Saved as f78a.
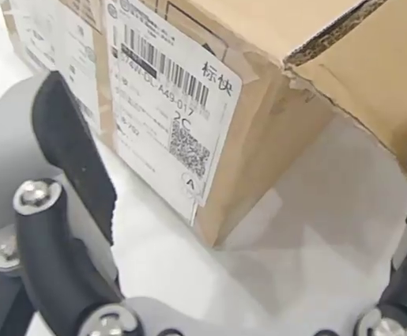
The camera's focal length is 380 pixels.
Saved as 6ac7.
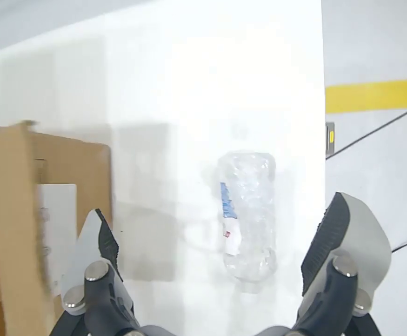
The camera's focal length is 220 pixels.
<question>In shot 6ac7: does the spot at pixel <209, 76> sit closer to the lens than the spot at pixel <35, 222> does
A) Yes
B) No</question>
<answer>B) No</answer>
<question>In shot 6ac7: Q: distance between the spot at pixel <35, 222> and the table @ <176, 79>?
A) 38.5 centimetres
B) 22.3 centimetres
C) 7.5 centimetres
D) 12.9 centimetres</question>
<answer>B) 22.3 centimetres</answer>
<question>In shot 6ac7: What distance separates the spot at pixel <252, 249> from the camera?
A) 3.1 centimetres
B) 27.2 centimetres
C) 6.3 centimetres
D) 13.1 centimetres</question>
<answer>B) 27.2 centimetres</answer>
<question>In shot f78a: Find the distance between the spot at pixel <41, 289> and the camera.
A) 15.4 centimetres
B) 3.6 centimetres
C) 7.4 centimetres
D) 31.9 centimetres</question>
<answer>C) 7.4 centimetres</answer>
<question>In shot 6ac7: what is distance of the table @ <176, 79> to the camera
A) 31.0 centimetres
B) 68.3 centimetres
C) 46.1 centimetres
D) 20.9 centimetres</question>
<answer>A) 31.0 centimetres</answer>
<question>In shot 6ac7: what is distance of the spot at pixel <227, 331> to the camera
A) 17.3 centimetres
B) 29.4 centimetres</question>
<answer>B) 29.4 centimetres</answer>
